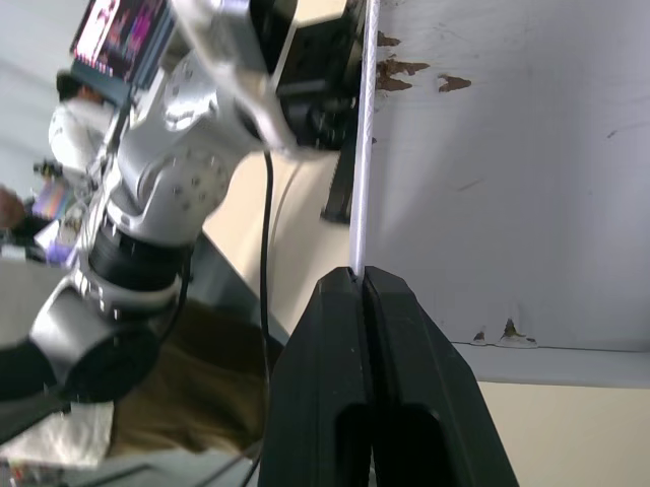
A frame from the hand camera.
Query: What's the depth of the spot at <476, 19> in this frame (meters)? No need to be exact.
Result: About 0.15 m.
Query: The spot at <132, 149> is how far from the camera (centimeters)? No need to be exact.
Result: About 23 cm.
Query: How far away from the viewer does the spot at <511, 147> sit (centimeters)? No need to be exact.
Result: About 14 cm.
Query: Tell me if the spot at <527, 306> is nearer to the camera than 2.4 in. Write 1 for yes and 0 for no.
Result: 0
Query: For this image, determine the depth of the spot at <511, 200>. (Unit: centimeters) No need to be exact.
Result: About 13 cm.
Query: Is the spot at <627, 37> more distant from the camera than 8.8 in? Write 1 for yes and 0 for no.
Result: 0
